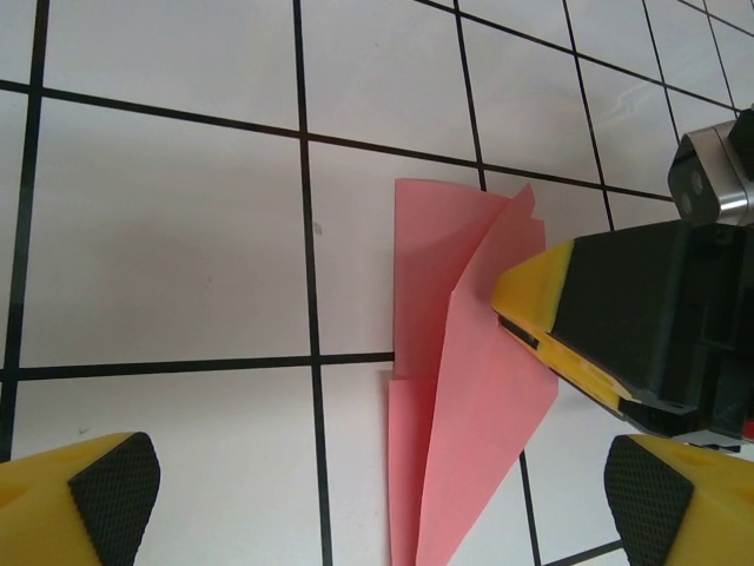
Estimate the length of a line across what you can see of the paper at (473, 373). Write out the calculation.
Real size ≈ 16.4 cm
Edge pixels: (467, 531), (480, 191)
Size in pixels = √((480 − 467)² + (531 − 191)²) = 340 px
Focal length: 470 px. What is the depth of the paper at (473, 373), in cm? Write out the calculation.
Distance from the camera = focal length × real size / size in pixels = 470 × 16.4 / 340 = 22.7 cm
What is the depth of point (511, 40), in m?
0.292
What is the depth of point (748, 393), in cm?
14.1
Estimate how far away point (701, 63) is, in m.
0.402
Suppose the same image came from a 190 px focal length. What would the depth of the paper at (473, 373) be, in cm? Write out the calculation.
Distance from the camera = focal length × real size / size in pixels = 190 × 16.4 / 340 = 9.2 cm
